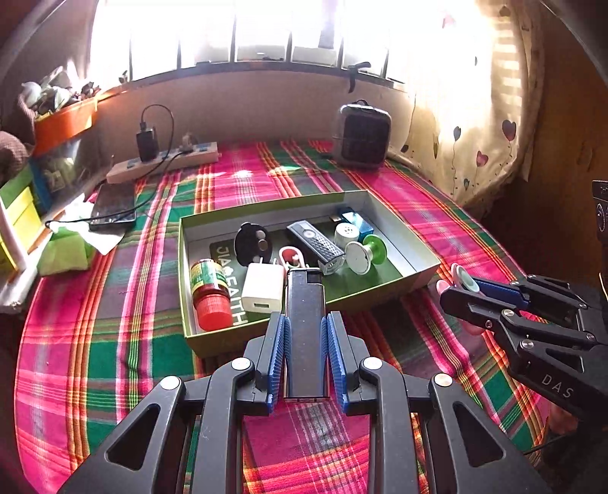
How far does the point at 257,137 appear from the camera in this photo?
53.9cm

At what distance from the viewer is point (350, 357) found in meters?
0.083

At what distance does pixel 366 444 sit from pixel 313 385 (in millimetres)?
85

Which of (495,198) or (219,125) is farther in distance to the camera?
(495,198)

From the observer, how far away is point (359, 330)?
0.189m

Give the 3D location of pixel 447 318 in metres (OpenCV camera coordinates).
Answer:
(0.148, 0.062, 0.203)

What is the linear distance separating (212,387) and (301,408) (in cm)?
10.1

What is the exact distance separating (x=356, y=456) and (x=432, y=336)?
0.420 feet

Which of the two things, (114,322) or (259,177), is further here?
(259,177)

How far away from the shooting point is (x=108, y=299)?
177mm

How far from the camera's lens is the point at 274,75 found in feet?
1.448

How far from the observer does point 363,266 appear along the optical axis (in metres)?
0.221

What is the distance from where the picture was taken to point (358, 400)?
0.065 m

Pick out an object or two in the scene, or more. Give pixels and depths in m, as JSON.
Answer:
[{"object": "black lighter", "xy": [304, 323], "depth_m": 0.114}, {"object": "green box", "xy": [213, 348], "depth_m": 0.149}]

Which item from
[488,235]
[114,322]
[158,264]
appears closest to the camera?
[114,322]

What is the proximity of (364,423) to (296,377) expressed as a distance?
8.6cm

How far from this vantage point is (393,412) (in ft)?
0.176

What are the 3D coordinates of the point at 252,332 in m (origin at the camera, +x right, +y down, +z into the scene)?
(-0.034, 0.051, 0.152)
